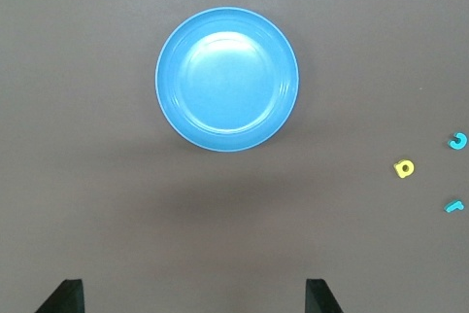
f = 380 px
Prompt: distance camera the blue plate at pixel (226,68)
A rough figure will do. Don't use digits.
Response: fifty-three centimetres

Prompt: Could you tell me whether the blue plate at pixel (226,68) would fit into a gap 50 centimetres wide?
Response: yes

